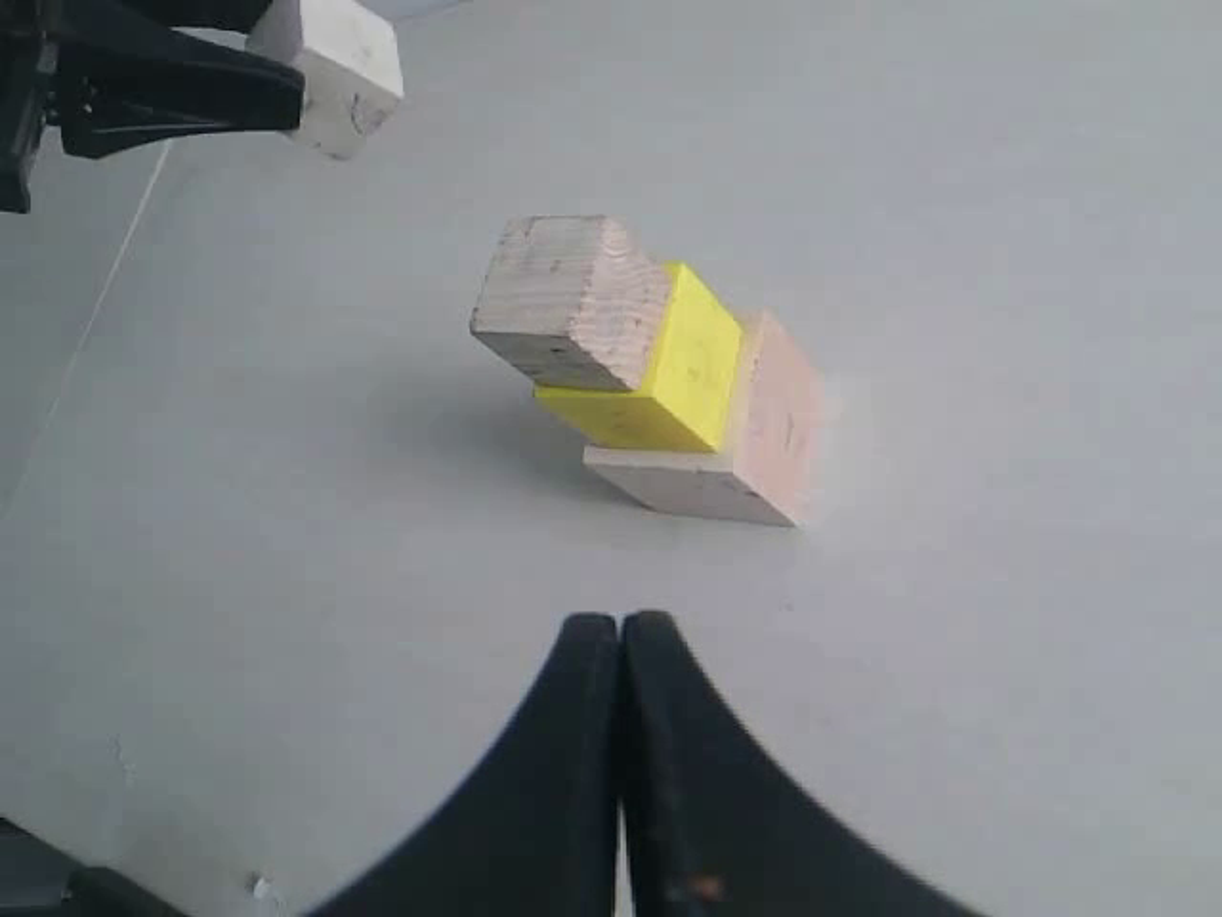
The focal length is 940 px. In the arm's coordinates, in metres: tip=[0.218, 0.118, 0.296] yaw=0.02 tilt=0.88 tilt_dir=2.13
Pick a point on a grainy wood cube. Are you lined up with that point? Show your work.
Grainy wood cube: pixel (569, 306)
Where the gripper would land if it went straight down: (1020, 762)
Offset right in the image ≈ -0.098 m
Offset up in the image ≈ 0.143 m
Image right, in the arm's axes = (cos(yaw), sin(yaw)) = (cos(0.02), sin(0.02)) = (1.000, 0.020)
Image up, in the arm's axes = (-sin(yaw), cos(yaw)) = (-0.020, 1.000)
Move = offset right × image right + offset up × image up = -0.098 × (1.000, 0.020) + 0.143 × (-0.020, 1.000) = (-0.101, 0.141) m
New position = tip + move = (0.218, 0.118) + (-0.101, 0.141) = (0.117, 0.259) m
Distance to move = √((-0.101)² + 0.141²) = 0.173 m
Lined up (within 0.02 m)? 0.173 ≥ 0.02, so no
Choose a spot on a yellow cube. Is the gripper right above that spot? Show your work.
Yellow cube: pixel (676, 411)
Where the gripper would land if it went straight down: (1020, 762)
Offset right in the image ≈ -0.091 m
Offset up in the image ≈ 0.126 m
Image right, in the arm's axes = (cos(yaw), sin(yaw)) = (cos(0.02), sin(0.02)) = (1.000, 0.020)
Image up, in the arm's axes = (-sin(yaw), cos(yaw)) = (-0.020, 1.000)
Move = offset right × image right + offset up × image up = -0.091 × (1.000, 0.020) + 0.126 × (-0.020, 1.000) = (-0.094, 0.124) m
New position = tip + move = (0.218, 0.118) + (-0.094, 0.124) = (0.124, 0.242) m
Distance to move = √((-0.094)² + 0.124²) = 0.156 m
Lined up (within 0.02 m)? 0.156 ≥ 0.02, so no
